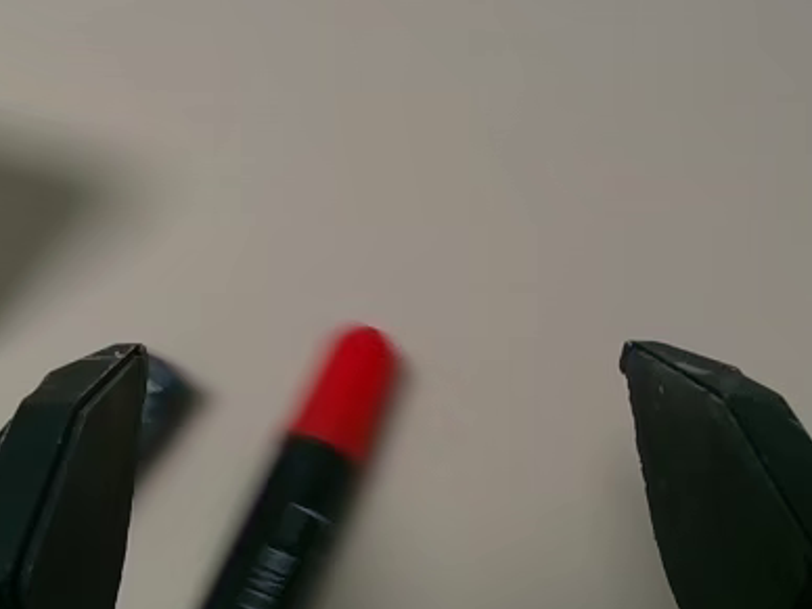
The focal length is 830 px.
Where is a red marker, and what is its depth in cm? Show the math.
Location: (291, 505)
Edges: (259, 494), (331, 528)
Apparent span = √((331 − 259)² + (528 − 494)²) = 80 px
Actual span ≈ 1.6 cm
Distance = focal length × actual span / apparent span = 830 × 1.6 / 80 = 16.6 cm
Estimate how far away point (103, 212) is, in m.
0.223
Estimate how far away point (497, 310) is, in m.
0.197
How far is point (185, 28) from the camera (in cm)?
26.5
